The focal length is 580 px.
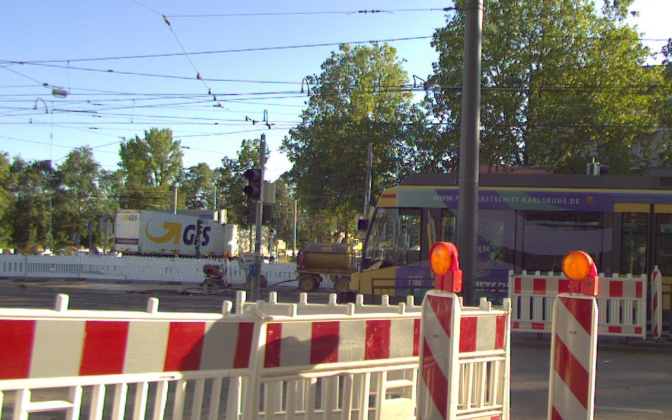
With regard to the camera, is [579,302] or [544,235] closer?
[579,302]

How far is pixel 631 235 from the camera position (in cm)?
1185

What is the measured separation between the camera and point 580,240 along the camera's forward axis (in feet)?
39.5

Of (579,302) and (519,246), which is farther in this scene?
(519,246)

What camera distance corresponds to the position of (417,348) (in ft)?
12.9

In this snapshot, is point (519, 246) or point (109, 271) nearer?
point (519, 246)

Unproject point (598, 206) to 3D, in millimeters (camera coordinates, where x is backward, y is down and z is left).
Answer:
(-12056, -77, -5534)

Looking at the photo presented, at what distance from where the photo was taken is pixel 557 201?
12.2 metres

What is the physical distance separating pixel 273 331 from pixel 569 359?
83.6 inches

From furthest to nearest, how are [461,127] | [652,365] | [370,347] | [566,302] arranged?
[461,127]
[652,365]
[566,302]
[370,347]

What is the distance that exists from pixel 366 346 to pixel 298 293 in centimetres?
1655

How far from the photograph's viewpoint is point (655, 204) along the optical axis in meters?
11.8

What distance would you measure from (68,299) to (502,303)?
38.3 ft

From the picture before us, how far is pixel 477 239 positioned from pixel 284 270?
13.9 metres

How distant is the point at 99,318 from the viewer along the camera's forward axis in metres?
11.0

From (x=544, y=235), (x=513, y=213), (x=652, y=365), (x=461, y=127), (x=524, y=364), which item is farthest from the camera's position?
(x=513, y=213)

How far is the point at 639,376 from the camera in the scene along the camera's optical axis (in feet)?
22.8

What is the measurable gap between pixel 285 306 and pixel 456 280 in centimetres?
662

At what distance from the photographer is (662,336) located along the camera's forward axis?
355 inches

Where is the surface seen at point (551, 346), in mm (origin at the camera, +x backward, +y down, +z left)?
(-4081, 946, -1561)

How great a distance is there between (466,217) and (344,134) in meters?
35.3

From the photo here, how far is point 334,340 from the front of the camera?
3621mm

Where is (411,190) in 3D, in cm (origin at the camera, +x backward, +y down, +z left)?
(-1288, -42, -167)
